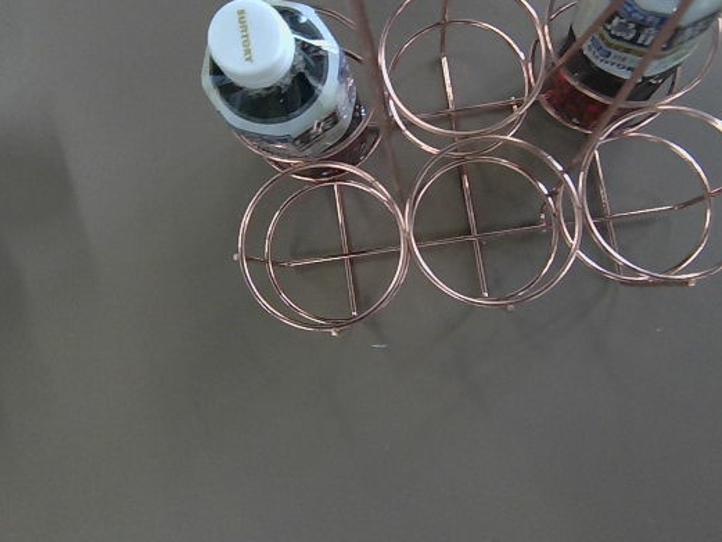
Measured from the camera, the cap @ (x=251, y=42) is 22.5 centimetres away.
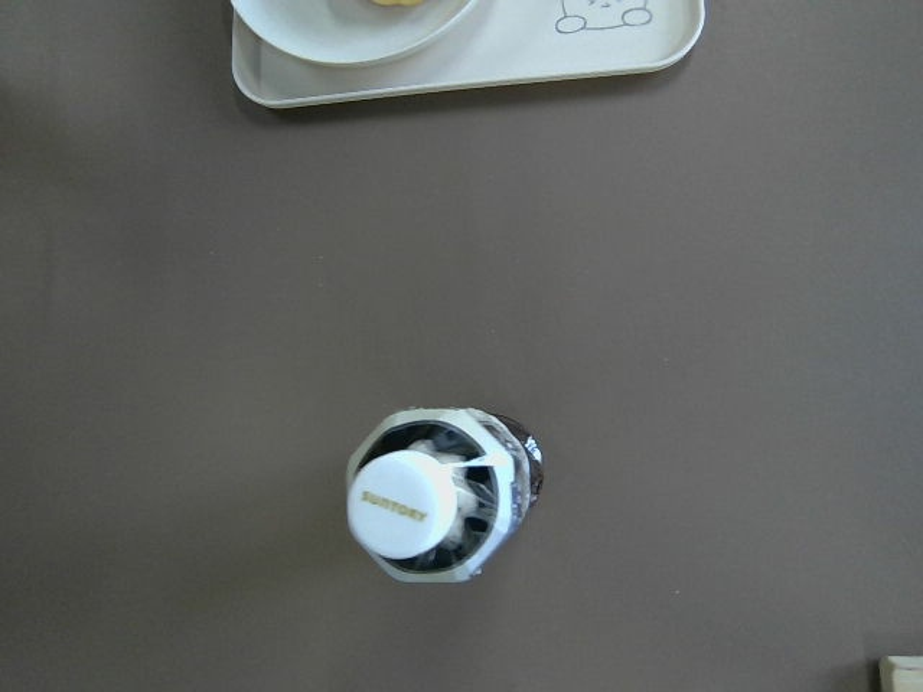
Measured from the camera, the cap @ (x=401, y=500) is 19.8 centimetres away.
